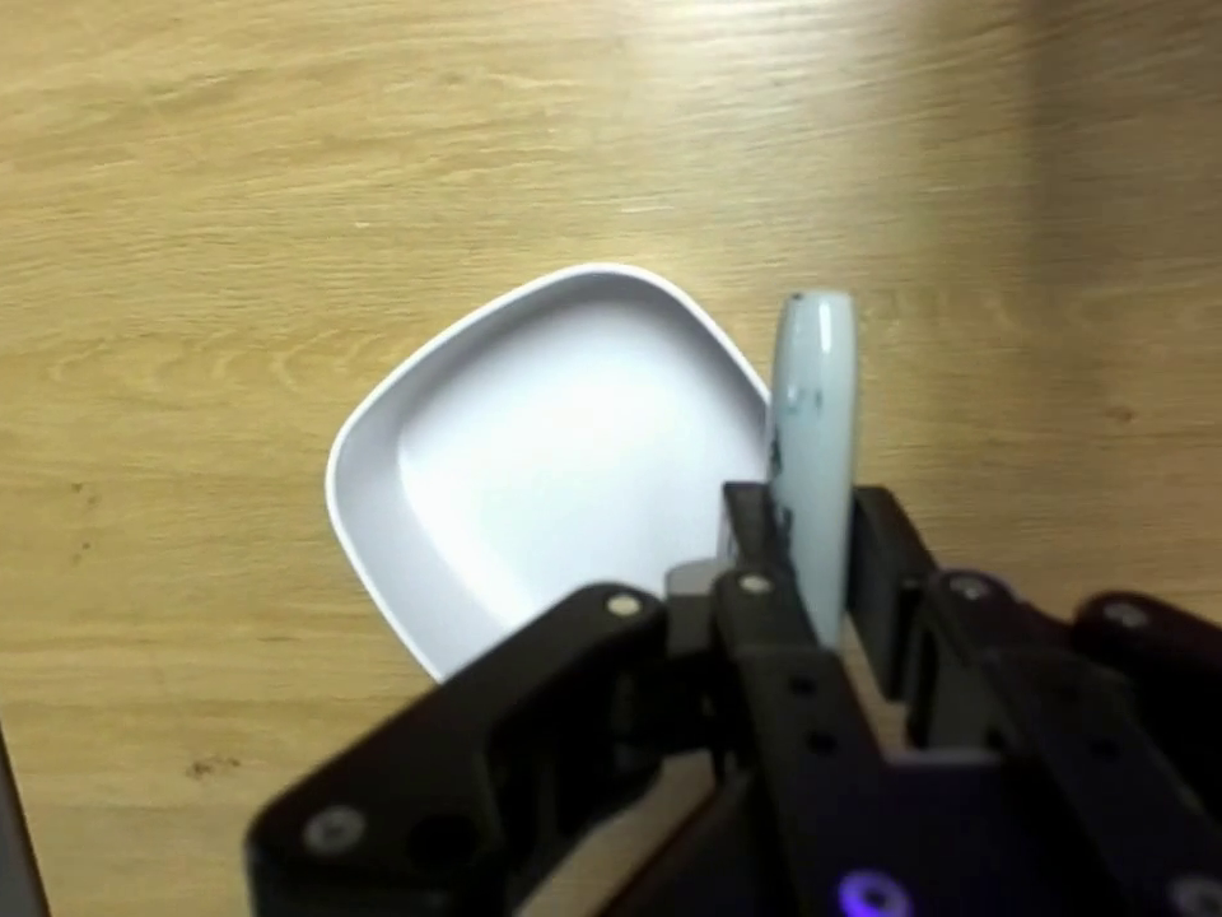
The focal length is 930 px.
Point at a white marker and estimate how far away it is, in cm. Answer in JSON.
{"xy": [817, 383], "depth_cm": 15.9}
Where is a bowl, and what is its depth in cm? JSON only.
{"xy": [550, 473], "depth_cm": 42.8}
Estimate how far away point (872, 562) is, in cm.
15.2
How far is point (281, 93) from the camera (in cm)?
39.6
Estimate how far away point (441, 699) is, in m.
0.102
